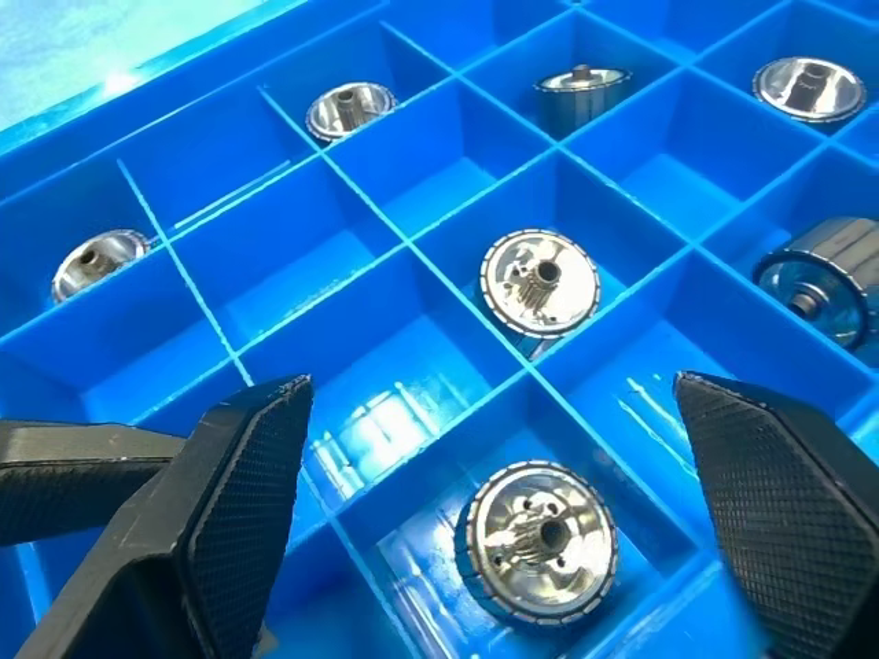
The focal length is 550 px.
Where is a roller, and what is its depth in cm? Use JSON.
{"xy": [537, 540], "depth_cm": 11.7}
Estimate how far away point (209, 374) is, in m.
0.142
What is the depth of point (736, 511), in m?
0.083
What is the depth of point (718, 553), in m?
0.096
